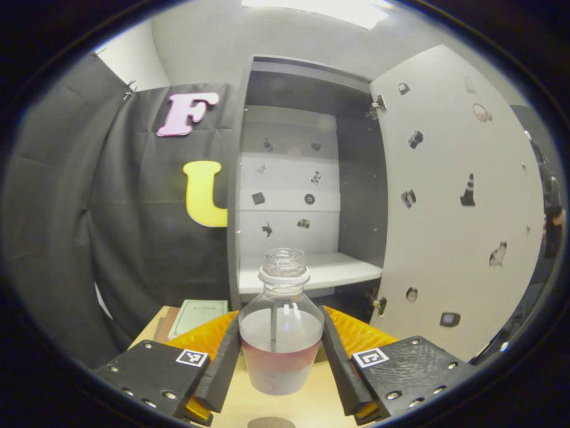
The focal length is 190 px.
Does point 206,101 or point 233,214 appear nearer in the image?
point 233,214

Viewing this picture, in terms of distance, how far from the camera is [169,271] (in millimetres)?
689

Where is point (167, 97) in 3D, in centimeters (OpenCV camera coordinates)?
(-67.5, -77.5, 73.1)

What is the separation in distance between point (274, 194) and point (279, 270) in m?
0.557

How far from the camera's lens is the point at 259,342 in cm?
9.3

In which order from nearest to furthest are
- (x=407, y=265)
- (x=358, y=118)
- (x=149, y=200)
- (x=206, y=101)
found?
1. (x=407, y=265)
2. (x=358, y=118)
3. (x=149, y=200)
4. (x=206, y=101)

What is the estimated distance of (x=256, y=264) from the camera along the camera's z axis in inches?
20.59

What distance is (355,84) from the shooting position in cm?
40.3

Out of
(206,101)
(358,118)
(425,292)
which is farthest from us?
(206,101)

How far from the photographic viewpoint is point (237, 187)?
1.086 ft

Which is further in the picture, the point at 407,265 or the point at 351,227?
the point at 351,227

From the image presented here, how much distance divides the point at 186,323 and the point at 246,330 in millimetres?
555

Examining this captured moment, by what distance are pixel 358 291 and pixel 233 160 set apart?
1.818 feet

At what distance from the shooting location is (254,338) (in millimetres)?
95

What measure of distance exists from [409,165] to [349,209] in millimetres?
311

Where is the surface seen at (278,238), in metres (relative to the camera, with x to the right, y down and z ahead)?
(-0.021, 0.095, 0.652)

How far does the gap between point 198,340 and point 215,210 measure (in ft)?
2.376

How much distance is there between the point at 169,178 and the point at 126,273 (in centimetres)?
55.6

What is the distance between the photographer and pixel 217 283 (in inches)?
29.79

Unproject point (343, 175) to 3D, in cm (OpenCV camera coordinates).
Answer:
(21.8, -16.5, 66.8)

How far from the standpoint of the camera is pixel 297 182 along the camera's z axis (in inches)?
26.28

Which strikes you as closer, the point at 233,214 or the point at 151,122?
the point at 233,214

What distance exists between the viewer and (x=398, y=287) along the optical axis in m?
0.360
